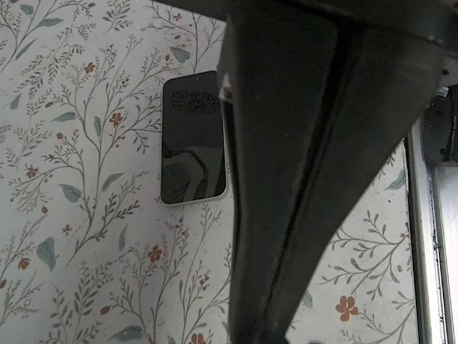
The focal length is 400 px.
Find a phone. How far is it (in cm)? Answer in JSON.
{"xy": [192, 177], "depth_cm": 40.3}
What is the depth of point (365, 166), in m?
0.088
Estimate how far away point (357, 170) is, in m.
0.089
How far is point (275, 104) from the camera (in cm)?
8.6
